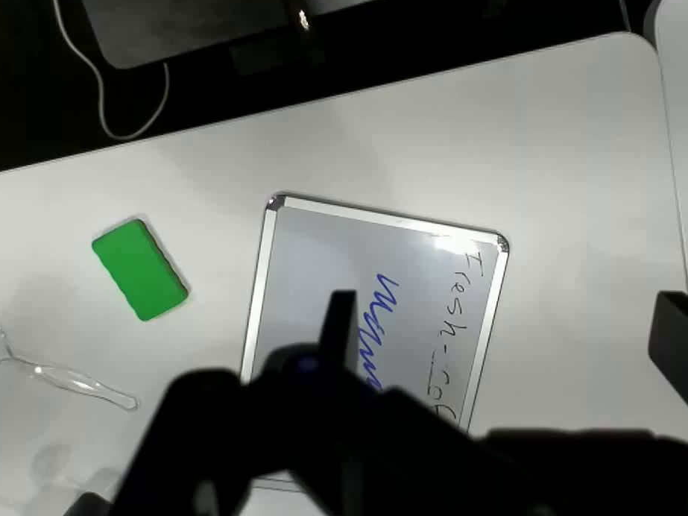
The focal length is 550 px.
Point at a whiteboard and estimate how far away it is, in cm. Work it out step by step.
Position in the image: (420, 267)
Edges: (254, 283), (489, 333)
Size in the image = √((489 − 254)² + (333 − 283)²) = 240 px
True size ≈ 28.4 cm
Distance from the camera = focal length × true size / size in the image = 550 × 28.4 / 240 = 65.1 cm
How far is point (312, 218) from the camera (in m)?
0.615
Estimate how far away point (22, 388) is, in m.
0.619
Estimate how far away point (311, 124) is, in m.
0.596
